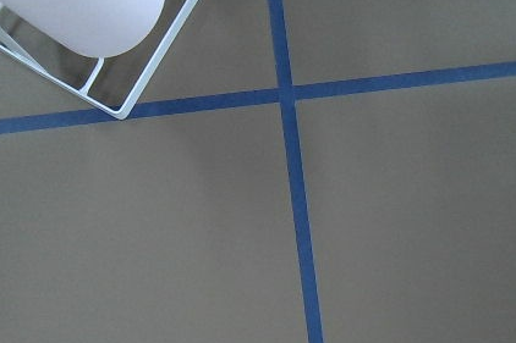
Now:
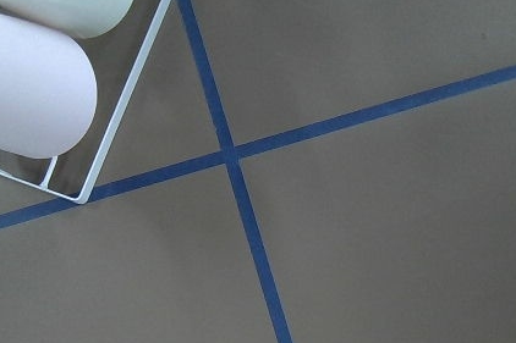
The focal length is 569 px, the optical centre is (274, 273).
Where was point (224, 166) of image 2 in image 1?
[278, 105]
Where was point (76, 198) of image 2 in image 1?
[116, 111]
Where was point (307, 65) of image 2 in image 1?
[385, 12]
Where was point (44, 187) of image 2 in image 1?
[84, 93]
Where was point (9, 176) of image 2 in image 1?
[47, 74]
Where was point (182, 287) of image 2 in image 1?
[213, 226]
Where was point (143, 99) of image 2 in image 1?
[204, 17]
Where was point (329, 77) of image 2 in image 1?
[406, 29]
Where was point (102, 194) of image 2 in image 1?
[143, 112]
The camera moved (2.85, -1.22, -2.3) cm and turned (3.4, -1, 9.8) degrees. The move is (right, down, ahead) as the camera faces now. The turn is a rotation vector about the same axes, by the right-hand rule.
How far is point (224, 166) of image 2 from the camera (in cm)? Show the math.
Same point in image 1: (278, 105)
Lens distortion: small
Corrected for the turn = (278, 105) rotated by (-3.4, 1, -9.8) degrees = (262, 142)
Disparity in x = 262 - 224 = 38 px
Pixels from centre = 262 - 274 = -12 px
Depth = (focal length * move right - pixels from centre * move ahead) / disparity = (569 * 2.85 - (-12) * (-2.3)) / 38 = (1621.65 - 27.6) / 38 = 1594.05 / 38 = 41.9 cm
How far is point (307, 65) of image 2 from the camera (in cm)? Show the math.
Same point in image 1: (385, 12)
Lens distortion: small
Corrected for the turn = (385, 12) rotated by (-3.4, 1, -9.8) degrees = (350, 36)
Disparity in x = 350 - 307 = 43 px
Pixels from centre = 350 - 274 = 76 px
Depth = (focal length * move right - pixels from centre * move ahead) / disparity = (569 * 2.85 - 76 * (-2.3)) / 43 = (1621.65 - (-174.8)) / 43 = 1796.45 / 43 = 41.8 cm
